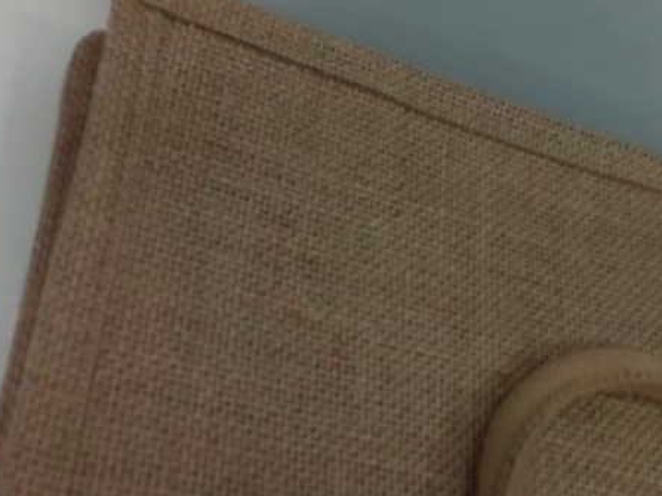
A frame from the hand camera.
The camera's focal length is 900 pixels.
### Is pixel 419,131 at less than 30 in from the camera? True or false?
True.

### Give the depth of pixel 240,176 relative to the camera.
About 12.0 in.

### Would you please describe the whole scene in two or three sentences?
A brown, coarsely woven item with stitched edges fills most of the view, tilted at an angle. Part of a smooth, curved tan loop shows at the lower right, and a plain, pale bluish-grey background is visible along the top and left. The image is slightly blurry and dimly lit.

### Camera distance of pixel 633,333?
About 13.3 in.

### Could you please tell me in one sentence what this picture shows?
The picture shows a close-up of a brown woven bag with a curved tan handle, lying on a pale bluish-grey surface.

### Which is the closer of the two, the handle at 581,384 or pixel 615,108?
The handle at 581,384.

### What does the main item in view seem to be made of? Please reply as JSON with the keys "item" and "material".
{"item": "bag", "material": "coarse woven fabric resembling jute or burlap"}

